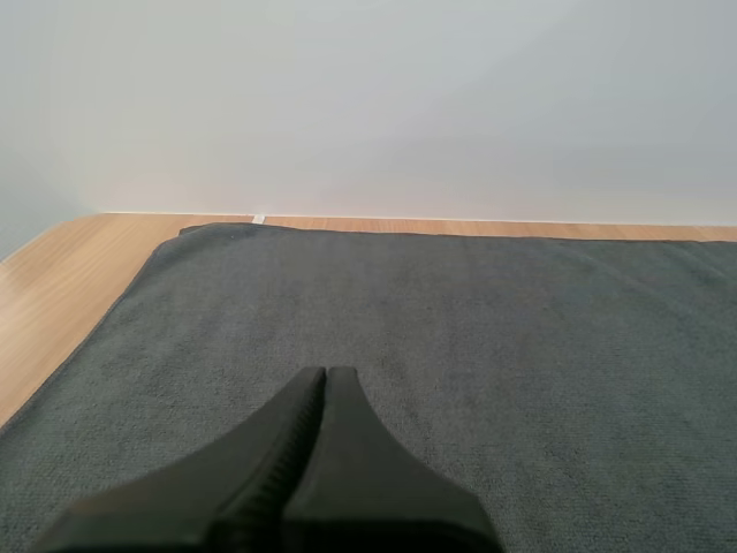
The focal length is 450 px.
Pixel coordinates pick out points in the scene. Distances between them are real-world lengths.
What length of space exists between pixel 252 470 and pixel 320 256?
35.6 centimetres

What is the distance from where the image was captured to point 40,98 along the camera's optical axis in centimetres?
42.5

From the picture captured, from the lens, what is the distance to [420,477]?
6.3cm

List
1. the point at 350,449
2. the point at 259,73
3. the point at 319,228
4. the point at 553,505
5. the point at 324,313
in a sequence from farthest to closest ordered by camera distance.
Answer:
the point at 319,228, the point at 259,73, the point at 324,313, the point at 553,505, the point at 350,449

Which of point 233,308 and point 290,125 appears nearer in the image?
point 233,308

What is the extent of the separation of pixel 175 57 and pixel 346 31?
0.511 feet

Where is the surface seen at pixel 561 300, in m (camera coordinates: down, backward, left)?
(0.020, -0.359, -0.148)

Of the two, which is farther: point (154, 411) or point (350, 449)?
point (154, 411)

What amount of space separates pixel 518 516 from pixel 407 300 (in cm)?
18.0

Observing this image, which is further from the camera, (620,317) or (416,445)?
(620,317)

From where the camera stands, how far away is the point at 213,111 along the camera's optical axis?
1.398ft

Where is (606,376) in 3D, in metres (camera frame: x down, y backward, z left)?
(0.066, -0.292, -0.151)

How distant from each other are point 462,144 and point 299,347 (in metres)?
0.256

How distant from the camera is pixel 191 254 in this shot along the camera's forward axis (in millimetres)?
411

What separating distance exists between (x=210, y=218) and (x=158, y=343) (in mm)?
203

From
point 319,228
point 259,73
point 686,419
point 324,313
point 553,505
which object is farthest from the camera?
point 319,228

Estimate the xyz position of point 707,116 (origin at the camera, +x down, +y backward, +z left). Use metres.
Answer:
(-0.147, -0.411, -0.307)

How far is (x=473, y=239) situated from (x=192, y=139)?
0.969 feet

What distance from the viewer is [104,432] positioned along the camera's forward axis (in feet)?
0.833

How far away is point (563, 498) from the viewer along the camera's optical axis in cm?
22.2

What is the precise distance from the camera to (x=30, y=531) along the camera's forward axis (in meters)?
0.209

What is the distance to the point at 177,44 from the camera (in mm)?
392

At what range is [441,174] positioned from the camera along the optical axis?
45.5cm
